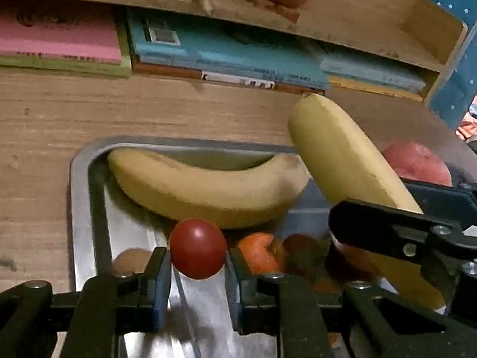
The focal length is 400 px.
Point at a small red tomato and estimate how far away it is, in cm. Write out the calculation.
Pixel: (197, 244)
Edge pixels: (190, 277), (204, 220)
Apparent span = √((204 - 190)² + (277 - 220)²) = 59 px
Physical span ≈ 2.4 cm
Distance from the camera = focal length × physical span / apparent span = 400 × 2.4 / 59 = 16.3 cm
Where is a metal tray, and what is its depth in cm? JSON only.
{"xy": [197, 335], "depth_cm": 17.7}
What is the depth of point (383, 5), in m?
0.508
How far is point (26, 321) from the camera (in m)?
0.075
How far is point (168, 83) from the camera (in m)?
0.346
